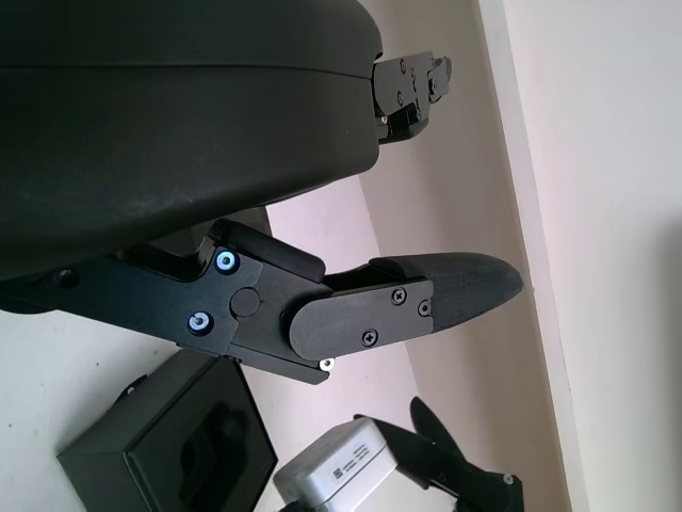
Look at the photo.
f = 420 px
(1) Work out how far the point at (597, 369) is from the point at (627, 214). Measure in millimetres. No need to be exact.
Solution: 222 millimeters.
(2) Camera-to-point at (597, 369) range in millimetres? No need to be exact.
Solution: 566 millimeters.
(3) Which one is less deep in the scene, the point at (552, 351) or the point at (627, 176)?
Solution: The point at (627, 176).
